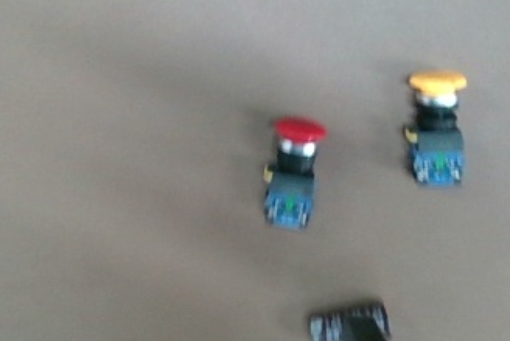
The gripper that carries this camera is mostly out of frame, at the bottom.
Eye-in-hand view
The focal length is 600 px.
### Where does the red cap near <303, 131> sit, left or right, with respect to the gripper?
right

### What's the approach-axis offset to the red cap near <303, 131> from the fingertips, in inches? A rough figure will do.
11 in

